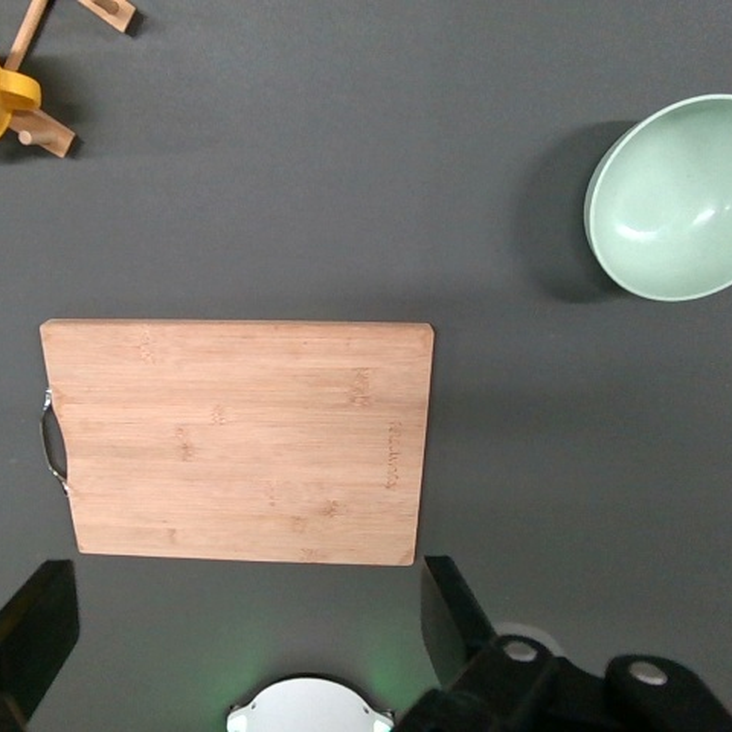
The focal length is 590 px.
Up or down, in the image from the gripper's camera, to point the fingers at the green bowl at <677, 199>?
up
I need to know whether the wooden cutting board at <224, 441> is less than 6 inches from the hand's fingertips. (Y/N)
N
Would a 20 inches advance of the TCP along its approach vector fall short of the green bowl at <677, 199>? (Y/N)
N
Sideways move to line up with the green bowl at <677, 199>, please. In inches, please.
11.7 right
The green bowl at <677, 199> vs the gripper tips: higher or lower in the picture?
higher
